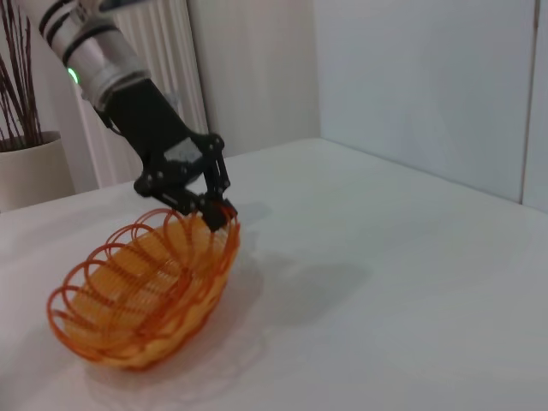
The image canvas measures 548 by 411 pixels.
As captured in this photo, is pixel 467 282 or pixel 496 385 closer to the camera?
pixel 496 385

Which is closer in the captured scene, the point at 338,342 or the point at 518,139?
the point at 338,342

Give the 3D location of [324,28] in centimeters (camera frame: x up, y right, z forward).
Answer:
(27.5, 6.8, 80.5)

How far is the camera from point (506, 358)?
0.340 metres

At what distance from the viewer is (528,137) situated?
1.705 feet

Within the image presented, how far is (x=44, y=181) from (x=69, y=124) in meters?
0.316

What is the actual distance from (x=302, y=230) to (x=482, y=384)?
0.854ft

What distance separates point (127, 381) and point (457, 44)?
1.543 feet

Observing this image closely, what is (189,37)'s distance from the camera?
75.80 inches

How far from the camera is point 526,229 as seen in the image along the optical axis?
495mm

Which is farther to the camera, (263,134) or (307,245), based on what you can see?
(263,134)

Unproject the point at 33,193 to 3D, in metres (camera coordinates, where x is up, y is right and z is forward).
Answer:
(0.053, -0.955, 2.033)

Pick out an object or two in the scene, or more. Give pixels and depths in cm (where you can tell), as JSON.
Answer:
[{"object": "white pot", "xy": [33, 168], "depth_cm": 199.9}, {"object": "basket", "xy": [136, 294]}]

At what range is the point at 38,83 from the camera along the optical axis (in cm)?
201.5

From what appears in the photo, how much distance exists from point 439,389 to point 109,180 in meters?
1.679

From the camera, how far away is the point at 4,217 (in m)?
0.692

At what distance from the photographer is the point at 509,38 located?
1.672 feet

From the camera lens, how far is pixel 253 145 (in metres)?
1.710
